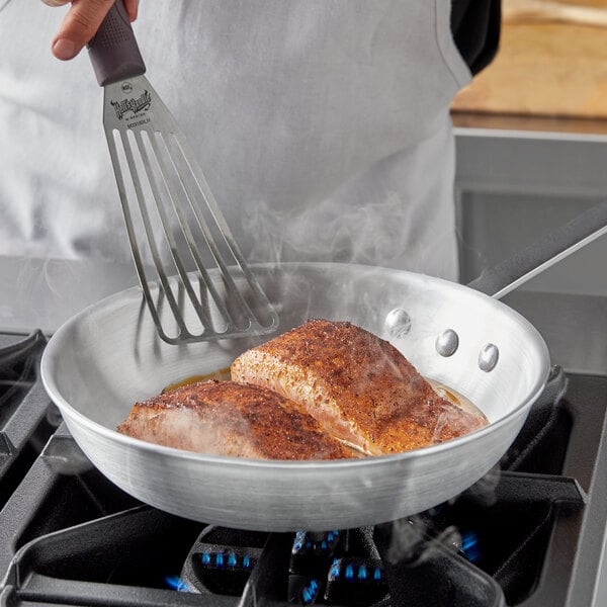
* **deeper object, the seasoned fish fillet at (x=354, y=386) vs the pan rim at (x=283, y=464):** seasoned fish fillet
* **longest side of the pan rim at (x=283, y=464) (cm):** 23
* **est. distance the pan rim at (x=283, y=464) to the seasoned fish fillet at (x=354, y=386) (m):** 0.13
